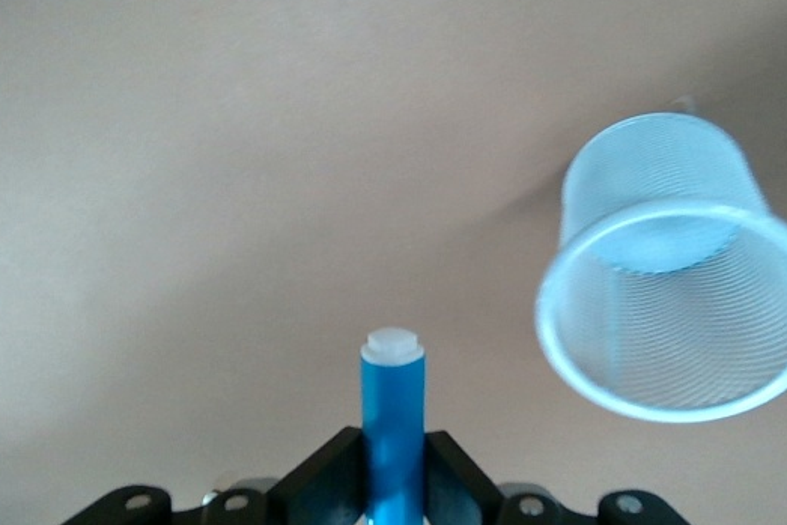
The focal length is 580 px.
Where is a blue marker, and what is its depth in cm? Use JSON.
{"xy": [393, 467], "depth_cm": 14.3}
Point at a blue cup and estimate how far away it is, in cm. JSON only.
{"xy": [683, 309], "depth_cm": 25.7}
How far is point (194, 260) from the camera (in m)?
0.363
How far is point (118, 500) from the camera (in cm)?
10.4
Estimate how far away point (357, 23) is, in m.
0.264
